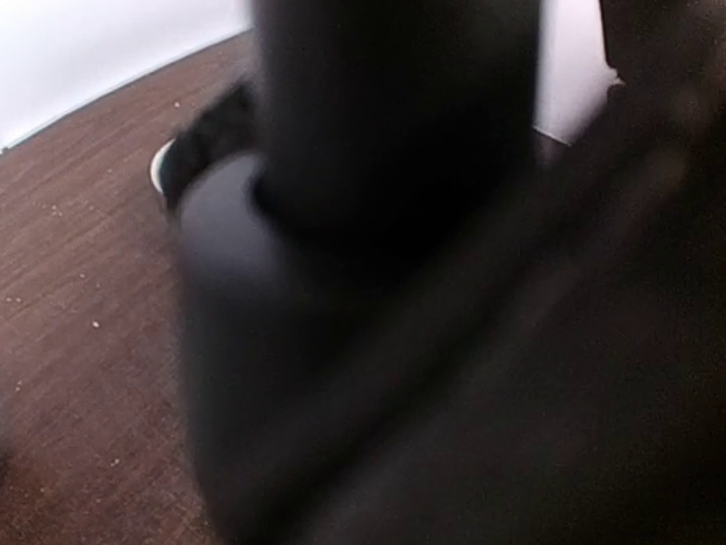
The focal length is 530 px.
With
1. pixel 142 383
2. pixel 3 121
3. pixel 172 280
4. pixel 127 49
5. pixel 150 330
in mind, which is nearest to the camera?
pixel 142 383

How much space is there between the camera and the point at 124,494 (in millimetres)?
284

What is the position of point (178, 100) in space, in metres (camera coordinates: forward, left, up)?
(0.578, 0.220, 0.203)

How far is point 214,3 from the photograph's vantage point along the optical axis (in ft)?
2.224

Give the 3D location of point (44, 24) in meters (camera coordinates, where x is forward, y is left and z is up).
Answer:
(0.479, 0.365, 0.280)

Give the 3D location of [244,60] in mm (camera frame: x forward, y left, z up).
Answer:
(663, 163, 286)

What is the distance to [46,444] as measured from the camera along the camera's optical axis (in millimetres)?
296

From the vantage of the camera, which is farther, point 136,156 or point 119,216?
point 136,156

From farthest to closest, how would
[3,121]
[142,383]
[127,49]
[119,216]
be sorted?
[127,49], [3,121], [119,216], [142,383]

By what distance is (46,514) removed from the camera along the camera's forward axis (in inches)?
10.42

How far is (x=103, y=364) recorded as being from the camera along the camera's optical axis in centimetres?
34.2

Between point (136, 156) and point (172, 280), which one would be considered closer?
point (172, 280)

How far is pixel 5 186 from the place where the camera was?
453 mm

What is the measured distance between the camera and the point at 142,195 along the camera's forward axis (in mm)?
460

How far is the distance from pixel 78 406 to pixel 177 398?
2.83 inches

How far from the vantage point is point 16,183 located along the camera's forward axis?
458 mm

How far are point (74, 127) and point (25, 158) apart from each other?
0.230 feet

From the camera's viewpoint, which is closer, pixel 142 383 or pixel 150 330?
pixel 142 383

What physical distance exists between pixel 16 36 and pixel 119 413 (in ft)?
1.440

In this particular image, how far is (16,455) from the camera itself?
28.6 cm

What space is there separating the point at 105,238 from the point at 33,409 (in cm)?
16.7

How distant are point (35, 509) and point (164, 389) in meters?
0.122

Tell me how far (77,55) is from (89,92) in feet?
0.177
